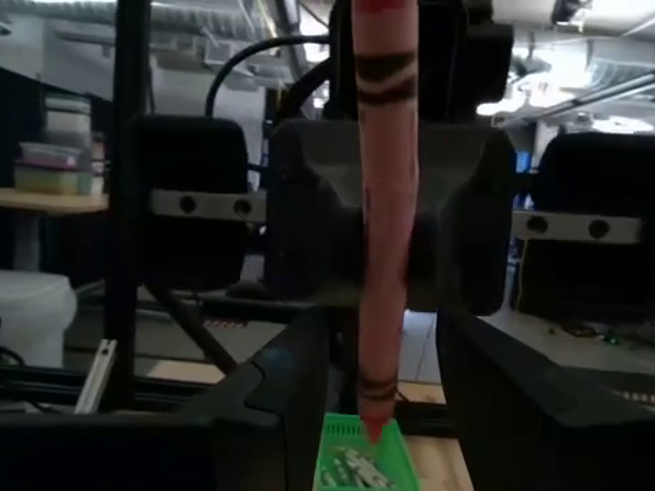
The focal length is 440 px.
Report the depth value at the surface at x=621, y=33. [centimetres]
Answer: 409.5
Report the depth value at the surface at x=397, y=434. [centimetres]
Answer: 57.5
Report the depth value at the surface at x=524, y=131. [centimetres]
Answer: 509.8
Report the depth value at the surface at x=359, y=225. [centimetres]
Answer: 8.4
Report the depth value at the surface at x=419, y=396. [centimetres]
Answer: 78.4
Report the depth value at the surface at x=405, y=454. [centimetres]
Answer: 53.5
